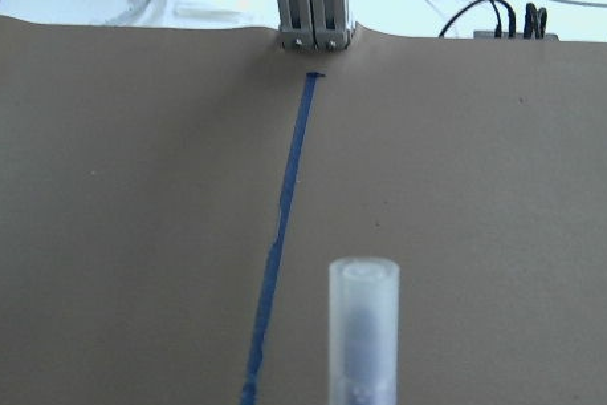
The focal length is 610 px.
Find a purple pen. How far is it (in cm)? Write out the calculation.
Location: (363, 282)
Endpoints: (329, 361), (397, 363)
Apparent span = √((397 - 329)² + (363 - 361)²) = 68 px
True span ≈ 1.5 cm
Distance = focal length · true span / apparent span = 610 · 1.5 / 68 = 13.5 cm
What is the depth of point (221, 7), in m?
0.785
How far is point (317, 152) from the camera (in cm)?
51.1
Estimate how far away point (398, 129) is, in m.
0.519
